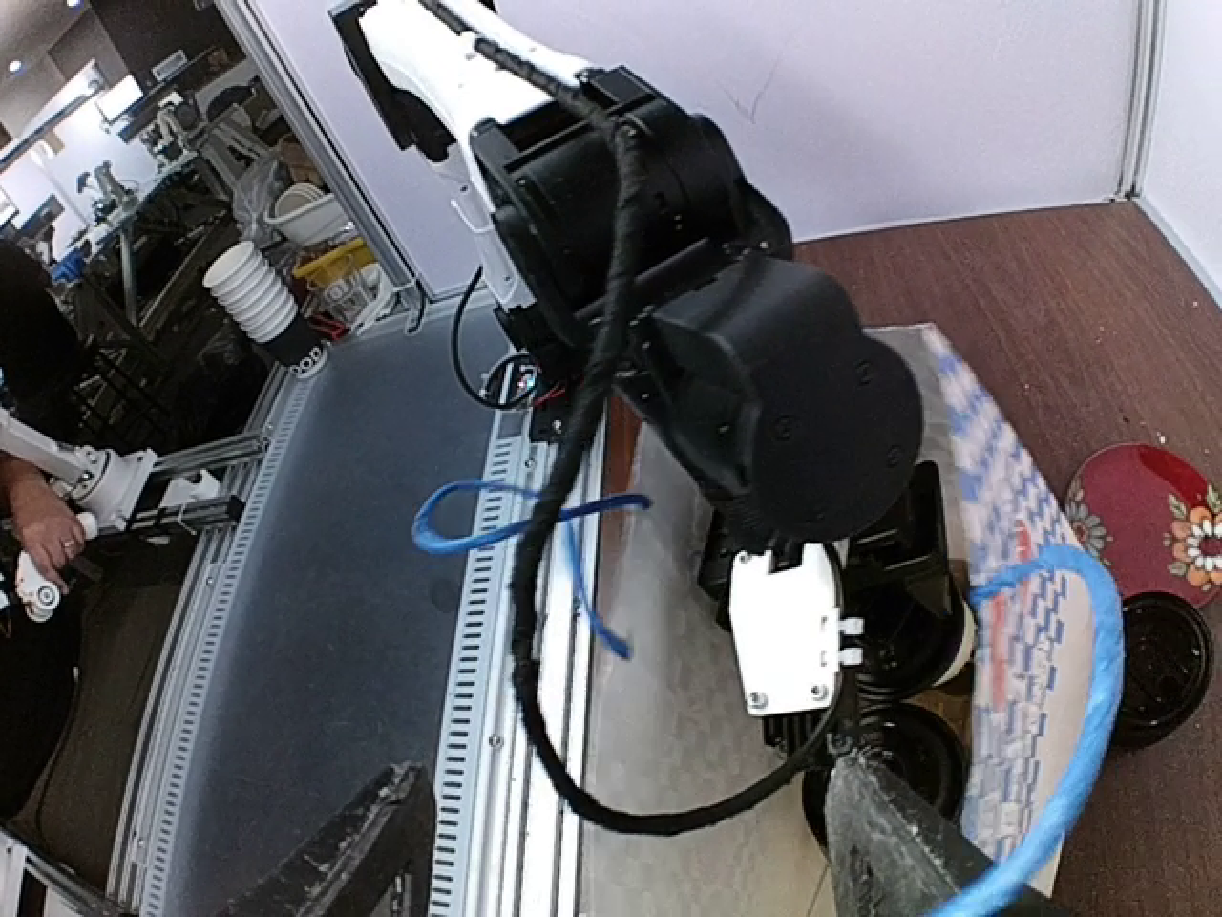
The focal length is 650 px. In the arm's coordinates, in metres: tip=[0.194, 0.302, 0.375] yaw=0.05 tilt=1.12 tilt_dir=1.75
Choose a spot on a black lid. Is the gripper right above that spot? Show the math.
Black lid: pixel (1169, 644)
Where the gripper would land: (777, 869)
Offset right in the picture: about 0.285 m
Offset up in the picture: about 0.078 m
Picture right, in the arm's axes = (cos(yaw), sin(yaw)) = (cos(0.05), sin(0.05)) = (0.999, 0.050)
Picture up, in the arm's axes = (-sin(yaw), cos(yaw)) = (-0.050, 0.999)
Move = offset right * picture right + offset up * picture up = 0.285 * (0.999, 0.050) + 0.078 * (-0.050, 0.999) = (0.281, 0.092) m
Goal = tip + move = (0.194, 0.302) + (0.281, 0.092) = (0.475, 0.394) m
Length of the move = sqrt(0.281^2 + 0.092^2) = 0.296 m
Lined up (within 0.02 m)? 0.296 >= 0.02, so no
